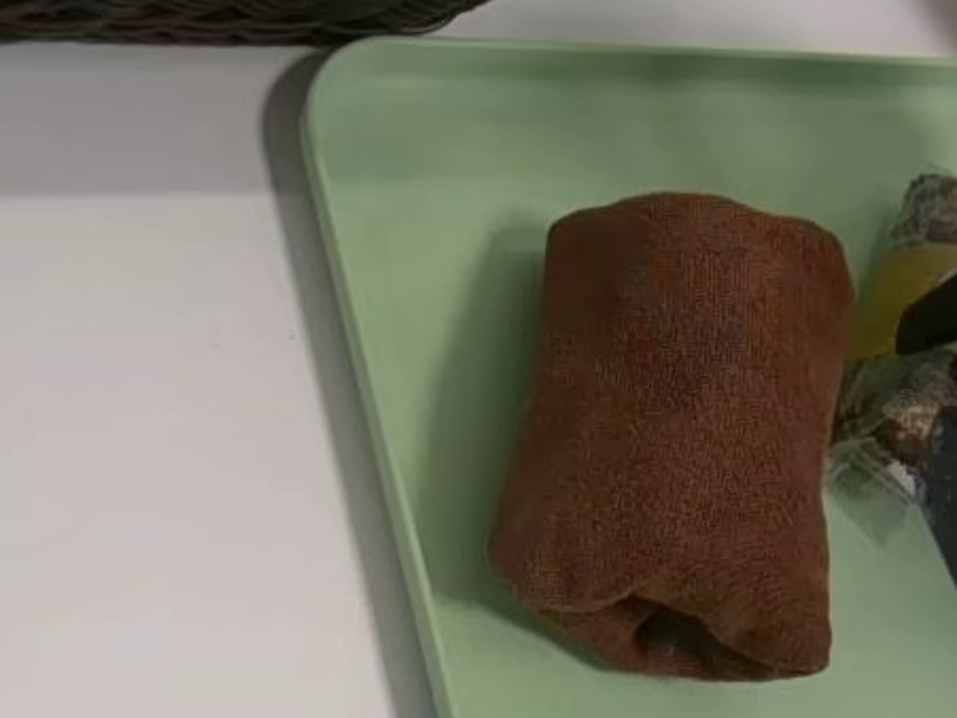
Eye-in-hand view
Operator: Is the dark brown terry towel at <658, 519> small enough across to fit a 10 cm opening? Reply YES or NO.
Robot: YES
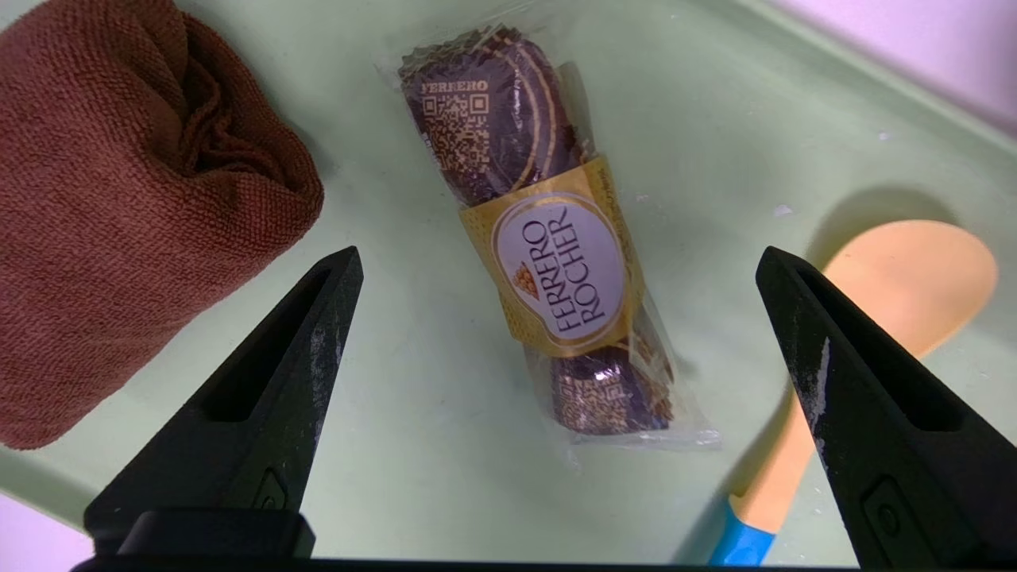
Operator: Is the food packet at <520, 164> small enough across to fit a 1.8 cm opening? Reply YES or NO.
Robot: NO
